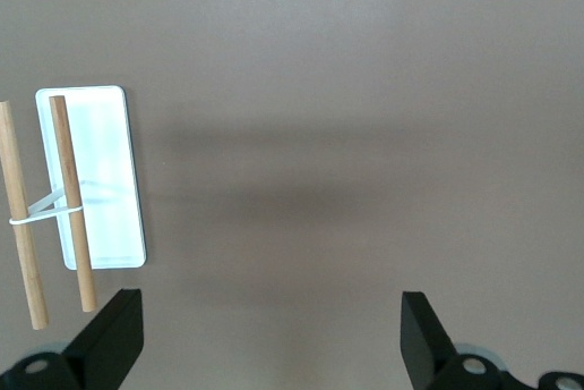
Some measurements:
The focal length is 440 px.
1. Is the white tray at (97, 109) beyond where the jaws end up after a 90 centimetres advance along their pointing direction?
No.
2. In the end effector frame, what up/down move lines me up with the white tray?
Up by 6.0 centimetres.
3. State whether the white tray appears left or right of the gripper.
Left.
